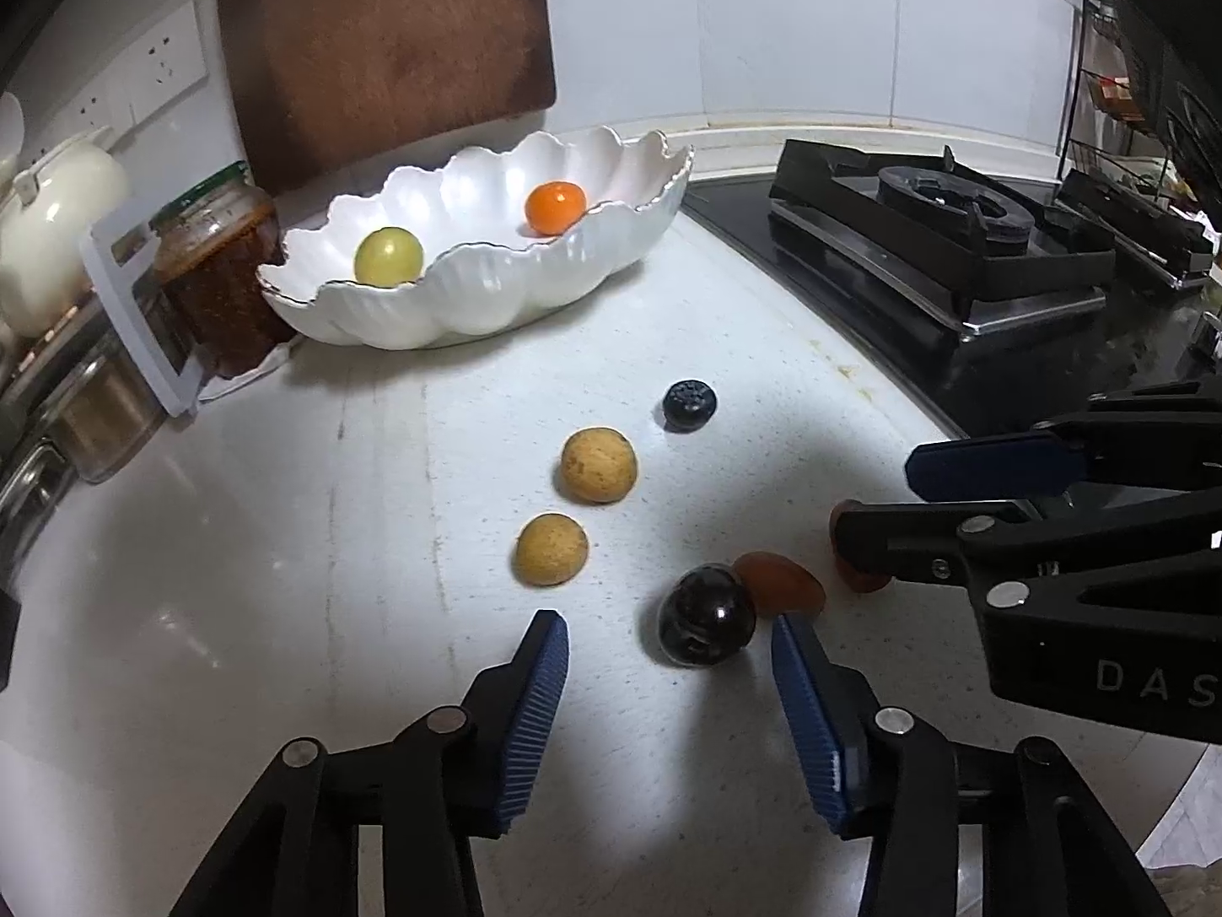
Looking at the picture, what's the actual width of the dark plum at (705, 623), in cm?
approximately 2.7 centimetres

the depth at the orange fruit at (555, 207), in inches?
approximately 12.2 inches

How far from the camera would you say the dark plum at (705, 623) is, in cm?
approximately 12.8 centimetres

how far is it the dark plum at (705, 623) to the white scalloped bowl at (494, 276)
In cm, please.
approximately 16.2 centimetres

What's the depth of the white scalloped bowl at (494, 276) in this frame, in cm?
approximately 19.5 centimetres

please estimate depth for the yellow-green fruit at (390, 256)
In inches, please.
approximately 10.1 inches

